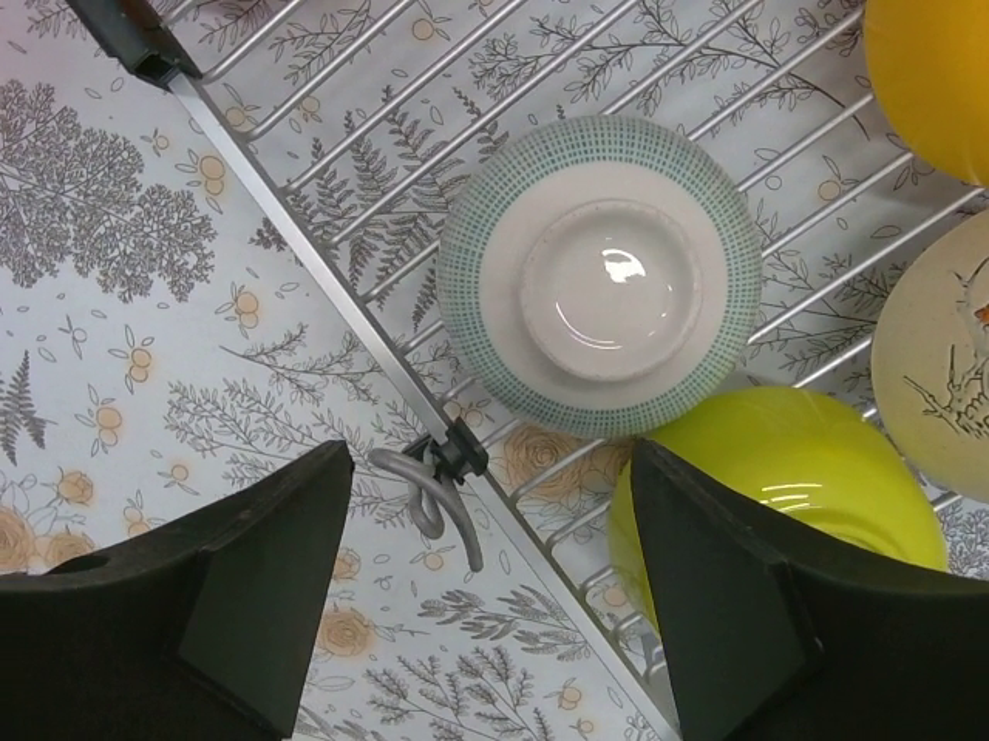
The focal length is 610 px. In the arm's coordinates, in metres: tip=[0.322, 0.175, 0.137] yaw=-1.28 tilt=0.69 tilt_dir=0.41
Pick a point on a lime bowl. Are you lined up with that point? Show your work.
Lime bowl: at (773, 479)
Going straight down, the gripper lands at: (505, 410)
Error right in the image ~ 0.082 m
Error up in the image ~ -0.017 m
Image right, in the arm's axes = (cos(yaw), sin(yaw)) = (cos(-1.28), sin(-1.28)) = (0.287, -0.958)
Image up, in the arm's axes = (-sin(yaw), cos(yaw)) = (0.958, 0.287)
Move = error right * image right + error up * image up = 0.082 * (0.287, -0.958) + (-0.017) * (0.958, 0.287) = (0.007, -0.083) m
Goal = tip + move = (0.322, 0.175) + (0.007, -0.083) = (0.329, 0.092) m
Distance to move = sqrt(0.007**2 + (-0.083)**2) = 0.083 m
Lined up (within 0.02 m)? 0.083 >= 0.02, so no
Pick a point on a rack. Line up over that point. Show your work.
Rack: at (294, 243)
Going straight down, the gripper lands at: (505, 410)
Error right in the image ~ -0.070 m
Error up in the image ~ 0.053 m
Image right, in the arm's axes = (cos(yaw), sin(yaw)) = (cos(-1.28), sin(-1.28)) = (0.287, -0.958)
Image up, in the arm's axes = (-sin(yaw), cos(yaw)) = (0.958, 0.287)
Move = error right * image right + error up * image up = -0.070 * (0.287, -0.958) + 0.053 * (0.958, 0.287) = (0.031, 0.082) m
Goal = tip + move = (0.322, 0.175) + (0.031, 0.082) = (0.353, 0.257) m
Distance to move = sqrt(0.031**2 + 0.082**2) = 0.088 m
Already lined up (within 0.02 m)? 0.088 >= 0.02, so no
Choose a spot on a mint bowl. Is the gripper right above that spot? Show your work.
Mint bowl: at (600, 275)
Going straight down, the gripper lands at: (505, 410)
Error right in the image ~ 0.027 m
Error up in the image ~ 0.043 m
Image right, in the arm's axes = (cos(yaw), sin(yaw)) = (cos(-1.28), sin(-1.28)) = (0.287, -0.958)
Image up, in the arm's axes = (-sin(yaw), cos(yaw)) = (0.958, 0.287)
Move = error right * image right + error up * image up = 0.027 * (0.287, -0.958) + 0.043 * (0.958, 0.287) = (0.049, -0.014) m
Goal = tip + move = (0.322, 0.175) + (0.049, -0.014) = (0.371, 0.161) m
Distance to move = sqrt(0.049**2 + (-0.014)**2) = 0.051 m
Lined up (within 0.02 m)? 0.051 >= 0.02, so no
